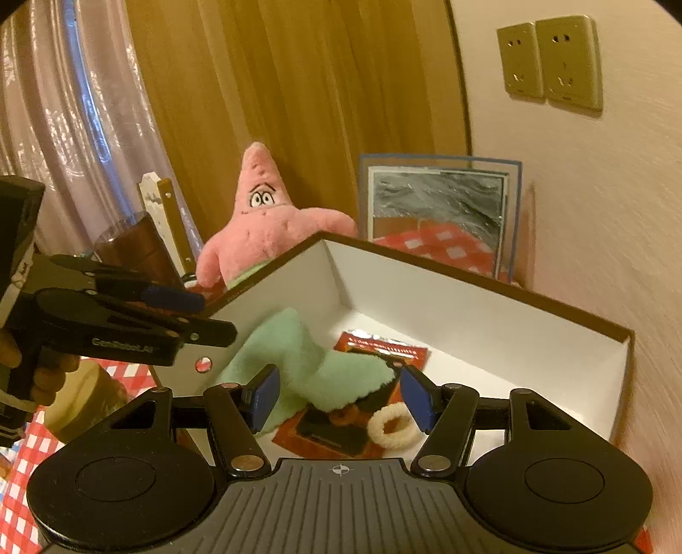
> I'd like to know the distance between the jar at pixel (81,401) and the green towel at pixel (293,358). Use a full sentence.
Measured in 3D, the distance from the jar at pixel (81,401) to the green towel at pixel (293,358) is 8.5in.
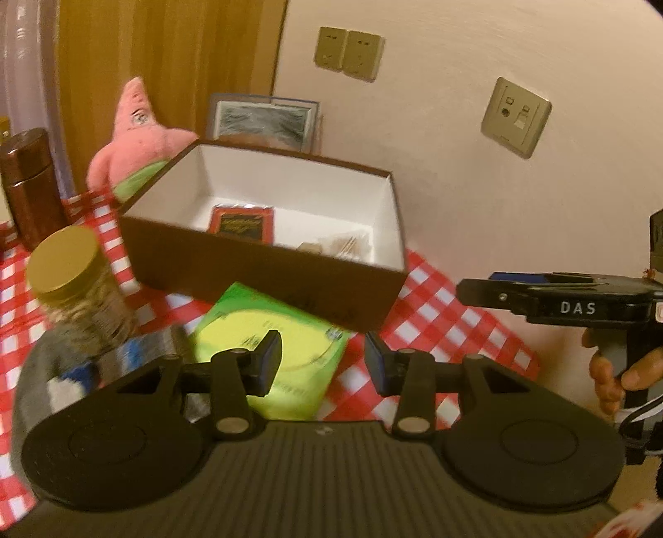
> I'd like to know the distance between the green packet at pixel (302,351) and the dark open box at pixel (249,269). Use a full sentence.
Measured in 3D, the distance from the green packet at pixel (302,351) to the dark open box at pixel (249,269) is 4.5in.
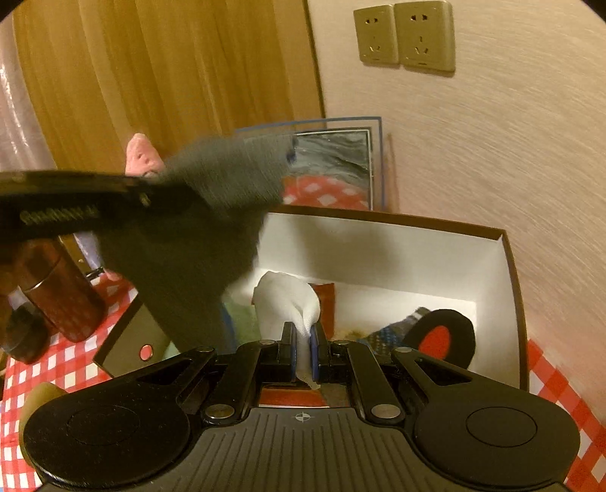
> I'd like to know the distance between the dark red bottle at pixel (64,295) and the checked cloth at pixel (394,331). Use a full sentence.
Measured in 3D, the distance from the dark red bottle at pixel (64,295) to the checked cloth at pixel (394,331) is 18.4in.
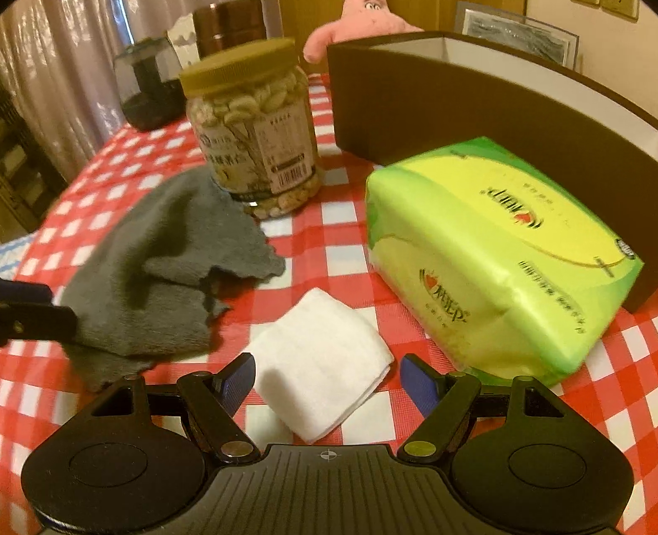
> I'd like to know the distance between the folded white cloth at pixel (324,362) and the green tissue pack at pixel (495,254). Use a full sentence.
Measured in 3D, the distance from the folded white cloth at pixel (324,362) to the green tissue pack at pixel (495,254) is 4.3in.
